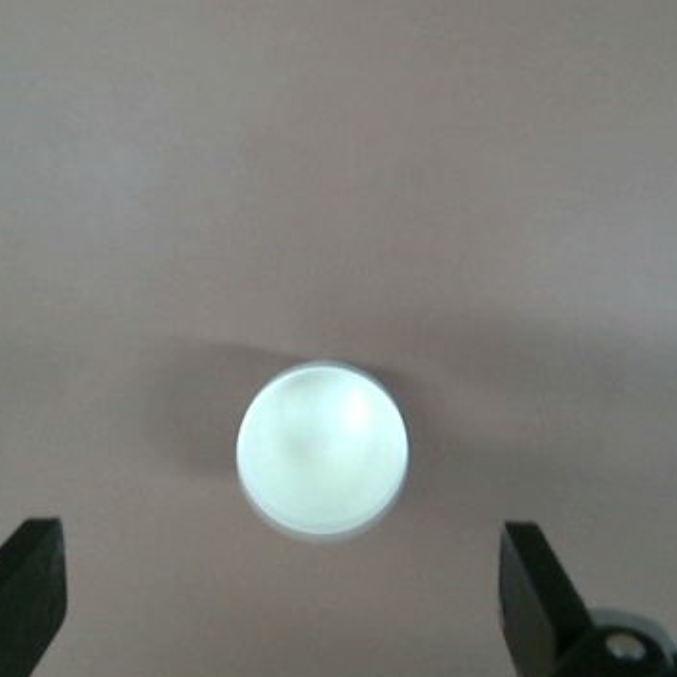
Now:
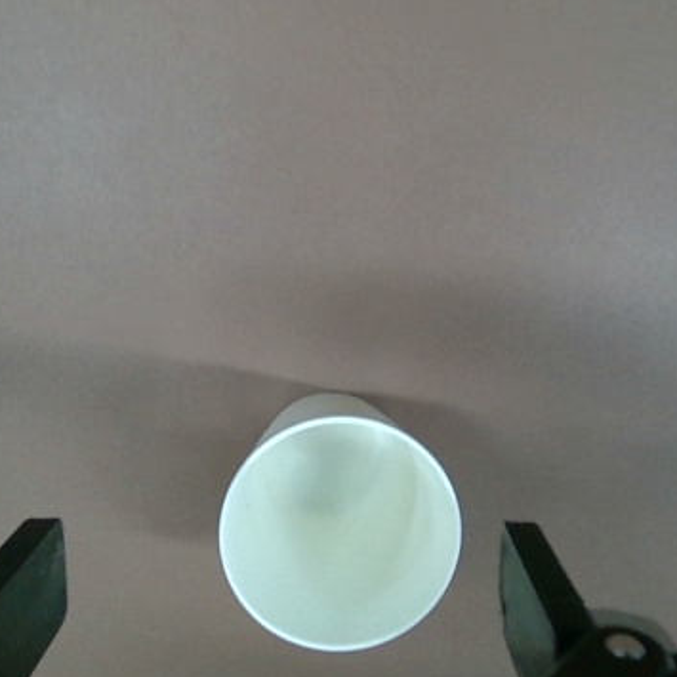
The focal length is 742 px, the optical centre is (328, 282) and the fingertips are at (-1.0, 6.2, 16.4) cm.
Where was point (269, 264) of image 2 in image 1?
[273, 267]
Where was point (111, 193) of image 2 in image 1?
[151, 216]
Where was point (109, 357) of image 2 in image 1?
[151, 339]
